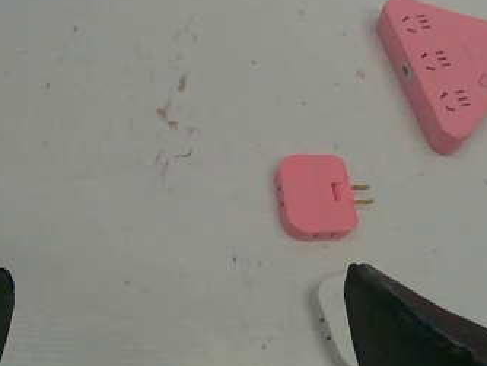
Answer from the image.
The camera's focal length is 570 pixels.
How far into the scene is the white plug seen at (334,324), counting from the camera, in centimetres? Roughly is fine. 38 cm
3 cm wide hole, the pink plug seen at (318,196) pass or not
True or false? false
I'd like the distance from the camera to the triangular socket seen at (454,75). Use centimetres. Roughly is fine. 48 cm
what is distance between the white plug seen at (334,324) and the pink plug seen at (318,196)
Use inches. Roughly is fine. 4 in
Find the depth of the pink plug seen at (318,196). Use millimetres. 423 mm
